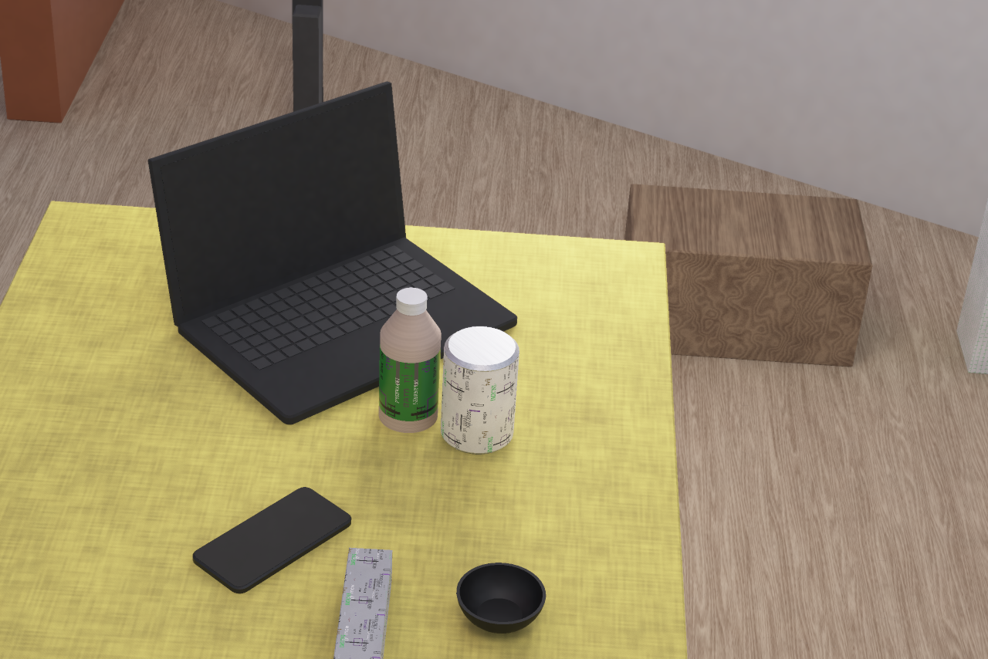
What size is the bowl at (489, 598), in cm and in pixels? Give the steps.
Real size ≈ 7.8 cm
Edge pixels: (457, 598), (545, 598)
Size in the image = 545 - 457 = 88 px
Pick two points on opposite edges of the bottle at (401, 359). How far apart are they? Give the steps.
Real size ≈ 5.9 cm
Edge pixels: (380, 359), (439, 361)
Size in the image = √((439 - 380)² + (361 - 359)²) = 59 px
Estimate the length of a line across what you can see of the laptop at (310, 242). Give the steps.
Real size ≈ 31.4 cm
Edge pixels: (258, 123), (375, 388)
Size in the image = √((375 - 258)² + (388 - 123)²) = 290 px
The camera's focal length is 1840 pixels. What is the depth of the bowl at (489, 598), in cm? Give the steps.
Depth = focal length × real size / size in the image = 1840 × 7.8 / 88 = 163.1 cm
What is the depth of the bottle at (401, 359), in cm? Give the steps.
Depth = focal length × real size / size in the image = 1840 × 5.9 / 59 = 184.0 cm
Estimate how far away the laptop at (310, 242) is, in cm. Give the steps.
Depth = focal length × real size / size in the image = 1840 × 31.4 / 290 = 199.2 cm
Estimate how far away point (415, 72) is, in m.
4.500
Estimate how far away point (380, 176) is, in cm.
209.1
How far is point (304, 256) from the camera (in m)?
2.055
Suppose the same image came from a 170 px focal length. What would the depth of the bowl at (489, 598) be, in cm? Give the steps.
Depth = focal length × real size / size in the image = 170 × 7.8 / 88 = 15.1 cm
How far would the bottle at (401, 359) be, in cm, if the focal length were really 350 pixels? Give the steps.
Depth = focal length × real size / size in the image = 350 × 5.9 / 59 = 35.0 cm
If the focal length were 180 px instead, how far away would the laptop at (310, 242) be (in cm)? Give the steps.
Depth = focal length × real size / size in the image = 180 × 31.4 / 290 = 19.5 cm
